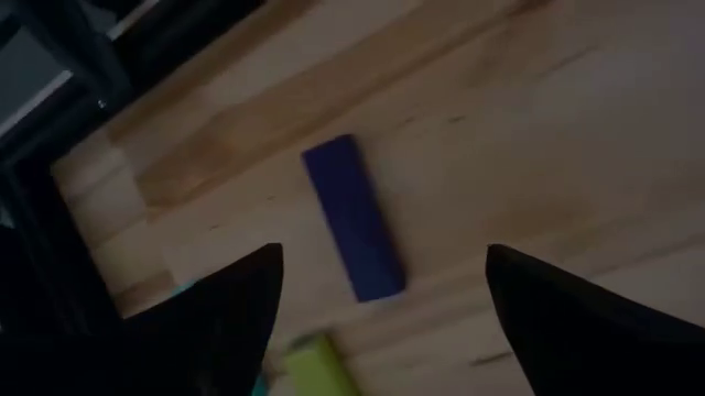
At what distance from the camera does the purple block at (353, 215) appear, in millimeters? 155 millimeters
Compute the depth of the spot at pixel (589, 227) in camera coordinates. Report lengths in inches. 5.6 inches
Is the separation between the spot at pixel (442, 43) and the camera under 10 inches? Yes
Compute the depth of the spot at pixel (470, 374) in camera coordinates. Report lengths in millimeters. 163 millimeters
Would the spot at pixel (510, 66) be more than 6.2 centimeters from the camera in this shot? Yes
